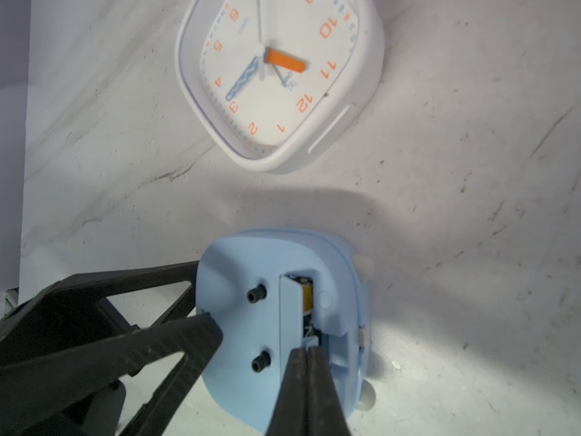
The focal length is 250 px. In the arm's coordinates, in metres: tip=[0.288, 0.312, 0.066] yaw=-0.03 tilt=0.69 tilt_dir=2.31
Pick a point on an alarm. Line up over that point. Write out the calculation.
Alarm: at (237, 271)
Where the gripper would land: (350, 318)
Gap right in the image ≈ -0.042 m
Gap up in the image ≈ 0.027 m
Image right, in the arm's axes = (cos(yaw), sin(yaw)) = (cos(-0.03), sin(-0.03)) = (1.000, -0.030)
Image up, in the arm's axes = (-sin(yaw), cos(yaw)) = (0.030, 1.000)
Move = gap right × image right + gap up × image up = -0.042 × (1.000, -0.030) + 0.027 × (0.030, 1.000) = (-0.041, 0.028) m
New position = tip + move = (0.288, 0.312) + (-0.041, 0.028) = (0.247, 0.340) m
Length of the move = √((-0.041)² + 0.028²) = 0.050 m
Already lined up (within 0.02 m)? 0.050 ≥ 0.02, so no
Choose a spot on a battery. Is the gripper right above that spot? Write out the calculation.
Battery: at (308, 303)
Where the gripper would land: (350, 318)
Gap right in the image ≈ -0.004 m
Gap up in the image ≈ 0.018 m
Image right, in the arm's axes = (cos(yaw), sin(yaw)) = (cos(-0.03), sin(-0.03)) = (1.000, -0.030)
Image up, in the arm's axes = (-sin(yaw), cos(yaw)) = (0.030, 1.000)
Move = gap right × image right + gap up × image up = -0.004 × (1.000, -0.030) + 0.018 × (0.030, 1.000) = (-0.003, 0.018) m
New position = tip + move = (0.288, 0.312) + (-0.003, 0.018) = (0.285, 0.330) m
Length of the move = √((-0.003)² + 0.018²) = 0.018 m
Lined up (within 0.02 m)? 0.018 < 0.02, so yes
